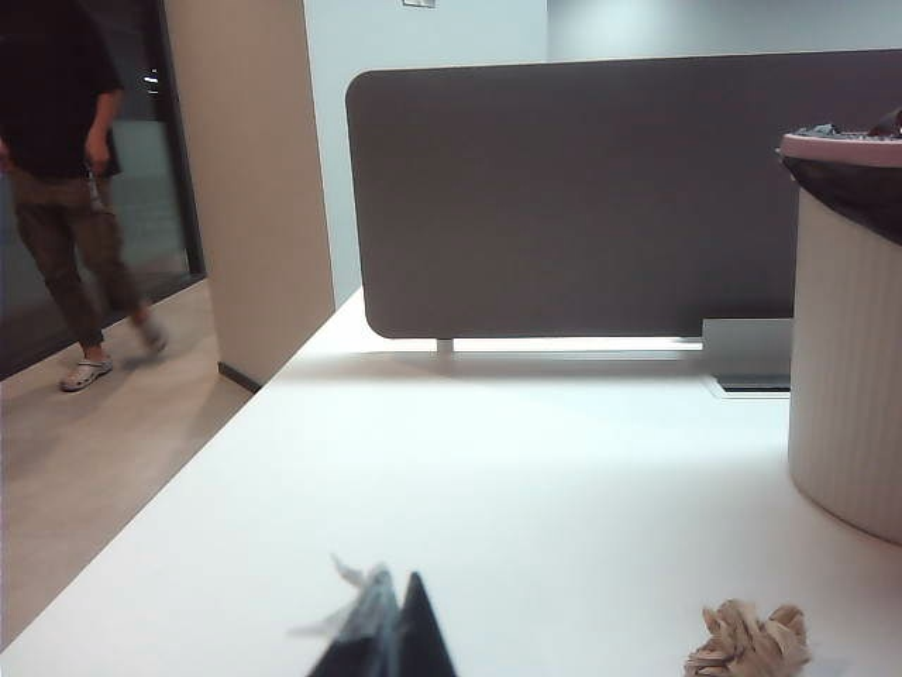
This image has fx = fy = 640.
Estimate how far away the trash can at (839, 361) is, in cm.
44.2
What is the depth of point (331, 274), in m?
2.00
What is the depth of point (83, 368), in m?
2.92
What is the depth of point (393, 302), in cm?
81.6
